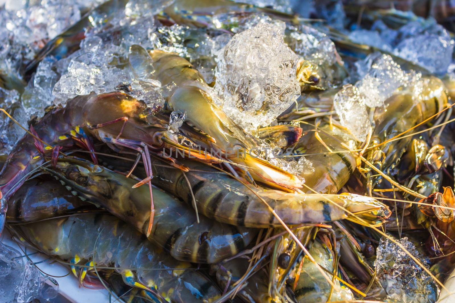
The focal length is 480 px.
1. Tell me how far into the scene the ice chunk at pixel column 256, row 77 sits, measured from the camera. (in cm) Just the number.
26.6
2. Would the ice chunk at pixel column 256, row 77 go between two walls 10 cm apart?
yes
